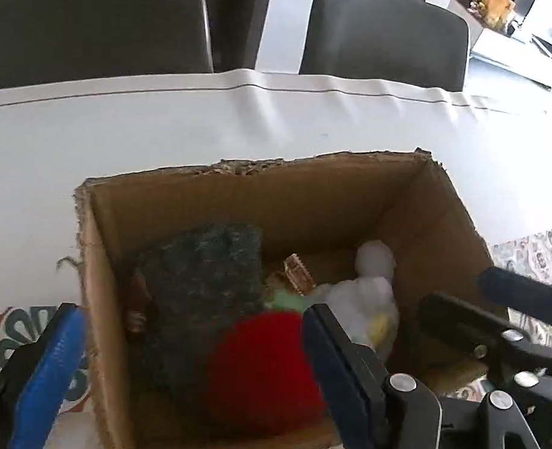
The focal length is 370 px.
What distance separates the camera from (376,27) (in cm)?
53.3

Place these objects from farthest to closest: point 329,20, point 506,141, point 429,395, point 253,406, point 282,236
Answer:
point 506,141
point 329,20
point 282,236
point 253,406
point 429,395

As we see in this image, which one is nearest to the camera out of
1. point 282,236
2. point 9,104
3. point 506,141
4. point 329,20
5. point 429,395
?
point 429,395

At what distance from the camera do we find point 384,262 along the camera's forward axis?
0.298 m

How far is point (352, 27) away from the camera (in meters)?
0.516

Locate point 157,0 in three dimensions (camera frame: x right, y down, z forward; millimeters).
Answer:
(-131, -274, 373)

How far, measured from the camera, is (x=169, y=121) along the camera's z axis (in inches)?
15.72

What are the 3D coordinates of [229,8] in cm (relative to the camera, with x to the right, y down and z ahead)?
(-15.8, -92.6, 139.3)

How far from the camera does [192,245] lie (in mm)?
230

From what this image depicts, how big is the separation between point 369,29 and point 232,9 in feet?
3.635

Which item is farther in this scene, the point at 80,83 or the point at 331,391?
the point at 80,83

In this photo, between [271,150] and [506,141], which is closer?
[271,150]

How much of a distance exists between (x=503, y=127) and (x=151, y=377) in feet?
2.338

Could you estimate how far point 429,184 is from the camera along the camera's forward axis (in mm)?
253

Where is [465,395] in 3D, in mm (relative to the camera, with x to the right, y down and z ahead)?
(211, 177, 327)

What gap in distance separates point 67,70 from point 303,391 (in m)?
0.448

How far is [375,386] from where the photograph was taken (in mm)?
83

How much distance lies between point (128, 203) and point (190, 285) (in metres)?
0.068

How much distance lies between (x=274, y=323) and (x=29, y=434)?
0.507 feet

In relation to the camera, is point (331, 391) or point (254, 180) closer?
point (331, 391)

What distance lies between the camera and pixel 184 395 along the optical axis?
0.742ft

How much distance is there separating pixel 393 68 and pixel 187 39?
356 millimetres

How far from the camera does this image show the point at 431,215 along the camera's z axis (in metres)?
0.258
